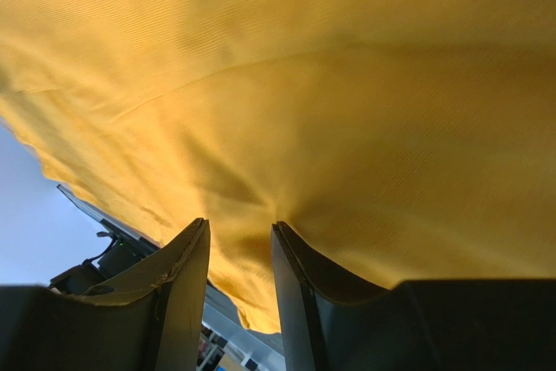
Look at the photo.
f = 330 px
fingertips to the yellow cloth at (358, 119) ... 8.0 cm
